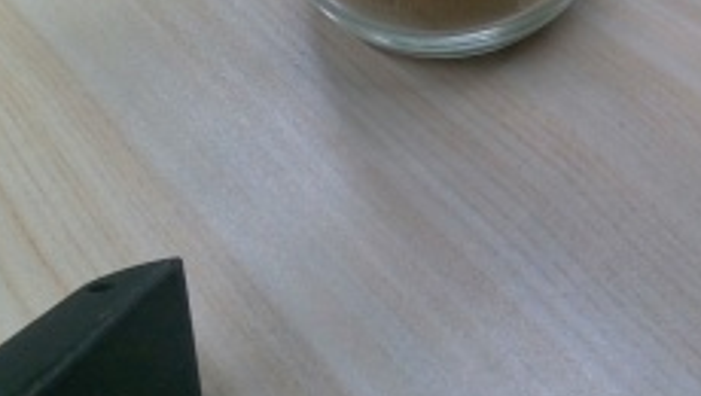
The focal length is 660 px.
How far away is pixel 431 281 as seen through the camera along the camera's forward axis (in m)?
0.088

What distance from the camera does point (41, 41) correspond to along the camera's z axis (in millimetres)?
121

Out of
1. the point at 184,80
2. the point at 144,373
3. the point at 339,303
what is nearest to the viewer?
the point at 144,373

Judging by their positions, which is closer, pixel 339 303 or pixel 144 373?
pixel 144 373

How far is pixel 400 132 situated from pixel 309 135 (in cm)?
1.4

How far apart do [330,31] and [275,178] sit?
29 millimetres

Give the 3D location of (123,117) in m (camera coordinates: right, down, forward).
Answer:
(-0.034, -0.012, 0.110)

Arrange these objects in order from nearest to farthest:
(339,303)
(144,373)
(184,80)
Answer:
(144,373) < (339,303) < (184,80)

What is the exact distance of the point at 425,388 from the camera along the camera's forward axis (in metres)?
0.081

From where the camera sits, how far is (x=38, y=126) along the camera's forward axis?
112 millimetres

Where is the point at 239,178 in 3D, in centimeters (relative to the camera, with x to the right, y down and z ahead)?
(-1.6, -0.3, 10.1)

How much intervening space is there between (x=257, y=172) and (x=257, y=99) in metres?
0.014

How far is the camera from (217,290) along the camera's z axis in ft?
0.303

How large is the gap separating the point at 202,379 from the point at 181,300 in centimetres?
1.7

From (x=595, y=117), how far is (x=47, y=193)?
0.082 meters

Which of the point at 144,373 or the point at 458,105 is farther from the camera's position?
the point at 458,105

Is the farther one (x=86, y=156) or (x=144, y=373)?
(x=86, y=156)

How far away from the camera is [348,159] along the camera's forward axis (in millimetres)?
101

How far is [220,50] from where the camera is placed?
0.378 ft

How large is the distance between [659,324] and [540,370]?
0.017 meters

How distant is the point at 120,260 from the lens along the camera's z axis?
9.7cm

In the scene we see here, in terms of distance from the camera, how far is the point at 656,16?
10.7 cm

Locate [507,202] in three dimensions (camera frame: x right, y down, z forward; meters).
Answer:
(0.023, 0.001, 0.093)
